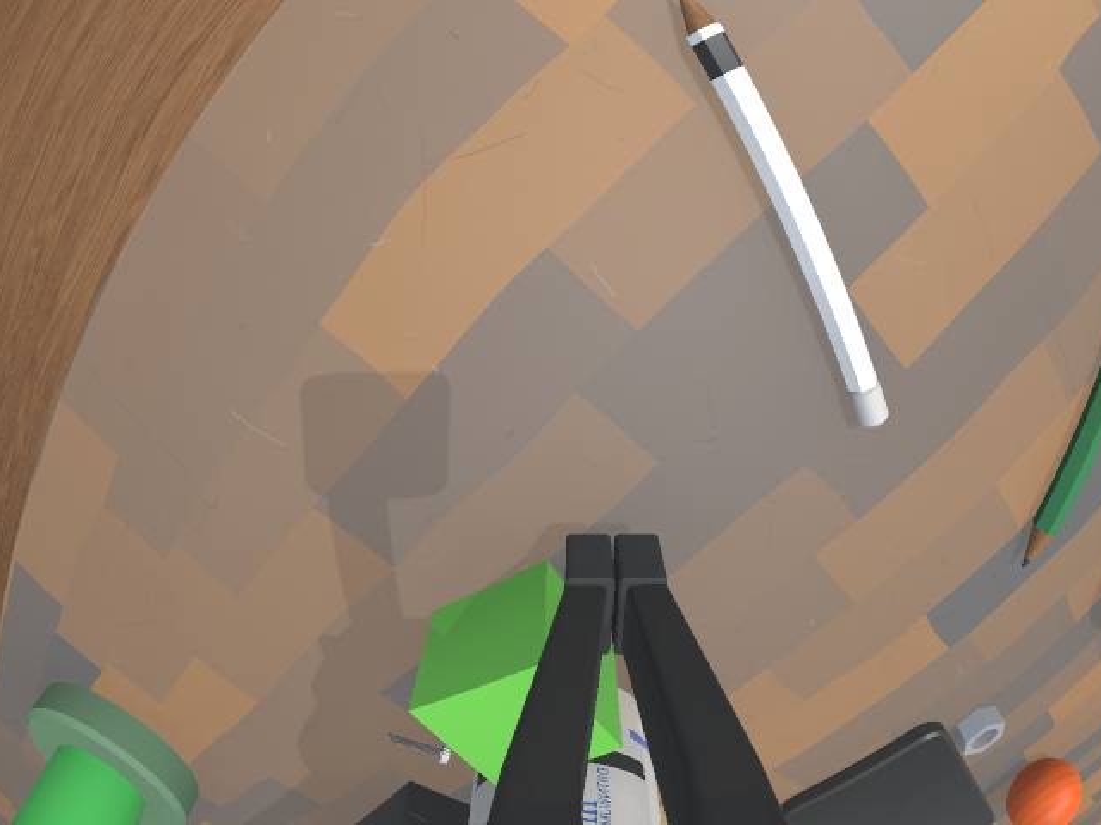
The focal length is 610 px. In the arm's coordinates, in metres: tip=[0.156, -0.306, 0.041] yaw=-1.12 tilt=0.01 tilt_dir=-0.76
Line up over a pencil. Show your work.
Pencil: at (788, 207)
Going straight down, the gripper lands at: (606, 534)
Gap right in the picture ≈ 0.034 m
Gap up in the picture ≈ 0.081 m
Picture right, in the arm's axes = (cos(yaw), sin(yaw)) = (cos(-1.12), sin(-1.12)) = (0.436, -0.900)
Picture up, in the arm's axes = (-sin(yaw), cos(yaw)) = (0.900, 0.436)
Move = gap right * picture right + gap up * picture up = 0.034 * (0.436, -0.900) + 0.081 * (0.900, 0.436) = (0.088, 0.005) m
Goal = tip + move = (0.156, -0.306) + (0.088, 0.005) = (0.244, -0.301) m
Distance to move = sqrt(0.088^2 + 0.005^2) = 0.088 m
Lined up before moving (within 0.02 m)? 0.088 >= 0.02, so no
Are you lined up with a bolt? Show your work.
Bolt: at (424, 746)
Going straight down, the gripper lands at: (606, 534)
Gap right in the picture ≈ -0.056 m
Gap up in the picture ≈ -0.086 m
Picture right, in the arm's axes = (cos(yaw), sin(yaw)) = (cos(-1.12), sin(-1.12)) = (0.436, -0.900)
Picture up, in the arm's axes = (-sin(yaw), cos(yaw)) = (0.900, 0.436)
Move = gap right * picture right + gap up * picture up = -0.056 * (0.436, -0.900) + (-0.086) * (0.900, 0.436) = (-0.102, 0.013) m
Goal = tip + move = (0.156, -0.306) + (-0.102, 0.013) = (0.054, -0.293) m
Distance to move = sqrt((-0.102)^2 + 0.013^2) = 0.103 m
Lined up (within 0.02 m)? 0.103 >= 0.02, so no
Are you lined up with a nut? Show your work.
Nut: at (977, 726)
Going straight down, the gripper lands at: (606, 534)
Gap right in the picture ≈ 0.157 m
Gap up in the picture ≈ -0.098 m
Picture right, in the arm's axes = (cos(yaw), sin(yaw)) = (cos(-1.12), sin(-1.12)) = (0.436, -0.900)
Picture up, in the arm's axes = (-sin(yaw), cos(yaw)) = (0.900, 0.436)
Move = gap right * picture right + gap up * picture up = 0.157 * (0.436, -0.900) + (-0.098) * (0.900, 0.436) = (-0.020, -0.184) m
Goal = tip + move = (0.156, -0.306) + (-0.020, -0.184) = (0.136, -0.490) m
Distance to move = sqrt((-0.020)^2 + (-0.184)^2) = 0.185 m
Lined up (within 0.02 m)? 0.185 >= 0.02, so no
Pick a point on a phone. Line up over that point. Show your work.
Phone: at (897, 788)
Going straight down, the gripper lands at: (606, 534)
Gap right in the picture ≈ 0.130 m
Gap up in the picture ≈ -0.132 m
Picture right, in the arm's axes = (cos(yaw), sin(yaw)) = (cos(-1.12), sin(-1.12)) = (0.436, -0.900)
Picture up, in the arm's axes = (-sin(yaw), cos(yaw)) = (0.900, 0.436)
Move = gap right * picture right + gap up * picture up = 0.130 * (0.436, -0.900) + (-0.132) * (0.900, 0.436) = (-0.062, -0.175) m
Goal = tip + move = (0.156, -0.306) + (-0.062, -0.175) = (0.094, -0.481) m
Distance to move = sqrt((-0.062)^2 + (-0.175)^2) = 0.186 m
Lined up before moving (within 0.02 m)? 0.186 >= 0.02, so no
